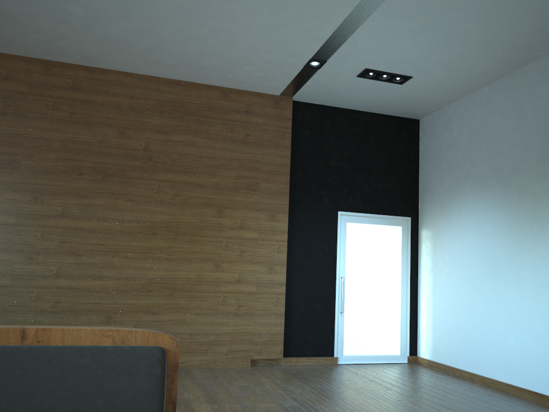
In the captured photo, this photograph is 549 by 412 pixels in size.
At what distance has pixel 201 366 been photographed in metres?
6.01

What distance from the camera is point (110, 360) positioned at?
665 millimetres

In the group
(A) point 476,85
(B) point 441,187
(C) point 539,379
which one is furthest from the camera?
(B) point 441,187

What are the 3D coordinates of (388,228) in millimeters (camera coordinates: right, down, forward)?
(1718, 12, 7128)

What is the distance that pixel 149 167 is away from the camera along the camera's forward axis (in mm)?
6056

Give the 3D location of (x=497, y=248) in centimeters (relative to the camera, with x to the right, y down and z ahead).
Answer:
(266, 24, 567)

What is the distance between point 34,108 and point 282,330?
164 inches

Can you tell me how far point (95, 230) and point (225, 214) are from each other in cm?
163

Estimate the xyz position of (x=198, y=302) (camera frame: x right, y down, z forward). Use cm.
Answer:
(-97, 96, 609)

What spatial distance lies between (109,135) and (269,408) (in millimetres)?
3817

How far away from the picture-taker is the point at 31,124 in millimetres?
5694

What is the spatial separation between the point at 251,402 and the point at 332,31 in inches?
148

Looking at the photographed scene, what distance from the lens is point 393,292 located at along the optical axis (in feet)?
23.2

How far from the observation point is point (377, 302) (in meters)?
6.97

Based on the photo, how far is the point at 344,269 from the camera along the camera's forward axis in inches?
269

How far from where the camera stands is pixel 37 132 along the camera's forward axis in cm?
570

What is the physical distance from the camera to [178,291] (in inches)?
237

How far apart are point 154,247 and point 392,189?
360cm

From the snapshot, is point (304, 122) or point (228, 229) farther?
point (304, 122)

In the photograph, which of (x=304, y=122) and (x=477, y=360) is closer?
(x=477, y=360)

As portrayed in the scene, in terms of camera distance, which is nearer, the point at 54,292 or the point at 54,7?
the point at 54,7

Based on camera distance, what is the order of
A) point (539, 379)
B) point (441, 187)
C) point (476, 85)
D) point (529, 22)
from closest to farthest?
point (529, 22) → point (539, 379) → point (476, 85) → point (441, 187)

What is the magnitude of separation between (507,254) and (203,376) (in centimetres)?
380
